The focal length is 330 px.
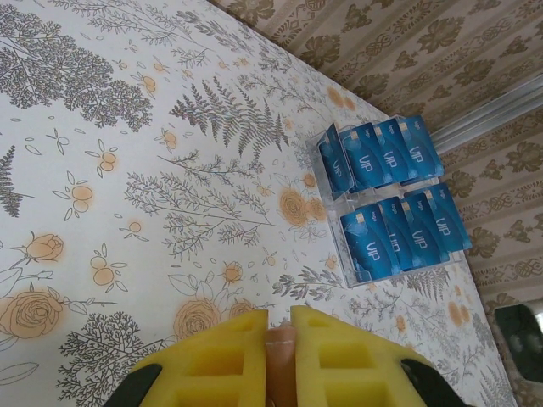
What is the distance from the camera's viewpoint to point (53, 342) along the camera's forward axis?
19.1cm

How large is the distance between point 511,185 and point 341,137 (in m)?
0.473

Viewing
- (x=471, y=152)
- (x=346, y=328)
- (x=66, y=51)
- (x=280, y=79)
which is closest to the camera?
(x=346, y=328)

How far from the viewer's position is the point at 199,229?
0.285 m

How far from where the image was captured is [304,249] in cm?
36.1

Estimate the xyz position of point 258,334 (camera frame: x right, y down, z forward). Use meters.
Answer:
(-0.004, 0.030, 0.075)

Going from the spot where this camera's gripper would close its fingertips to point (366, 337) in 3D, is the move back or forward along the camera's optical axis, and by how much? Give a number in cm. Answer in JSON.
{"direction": "back", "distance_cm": 2.2}

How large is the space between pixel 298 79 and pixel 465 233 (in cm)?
31.3

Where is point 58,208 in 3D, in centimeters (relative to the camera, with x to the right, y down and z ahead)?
(-14.5, 0.3, 21.9)

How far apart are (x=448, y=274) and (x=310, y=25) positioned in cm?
47.7

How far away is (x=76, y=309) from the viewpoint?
204mm

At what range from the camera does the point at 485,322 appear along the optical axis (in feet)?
2.001

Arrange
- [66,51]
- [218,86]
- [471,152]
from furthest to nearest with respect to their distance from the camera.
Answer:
[471,152] → [218,86] → [66,51]

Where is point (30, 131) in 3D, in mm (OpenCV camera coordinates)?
(-168, -51, 226)

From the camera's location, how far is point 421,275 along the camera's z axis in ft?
1.694

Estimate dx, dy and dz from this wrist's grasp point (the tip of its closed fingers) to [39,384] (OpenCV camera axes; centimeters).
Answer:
(-13.1, 6.5, 8.6)

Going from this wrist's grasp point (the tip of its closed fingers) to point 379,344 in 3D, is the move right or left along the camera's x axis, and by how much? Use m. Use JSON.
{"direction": "right", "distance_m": 0.020}

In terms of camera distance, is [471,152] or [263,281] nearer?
[263,281]

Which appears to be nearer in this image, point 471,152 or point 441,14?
point 441,14

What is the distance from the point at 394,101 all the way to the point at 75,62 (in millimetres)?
584

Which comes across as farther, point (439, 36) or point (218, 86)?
point (439, 36)

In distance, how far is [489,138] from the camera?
731 mm

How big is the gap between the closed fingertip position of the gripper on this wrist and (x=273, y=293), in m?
0.223

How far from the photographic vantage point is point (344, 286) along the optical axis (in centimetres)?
38.2

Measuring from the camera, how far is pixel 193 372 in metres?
0.068

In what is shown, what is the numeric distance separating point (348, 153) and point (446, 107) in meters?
0.422

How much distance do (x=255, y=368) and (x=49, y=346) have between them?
186 mm
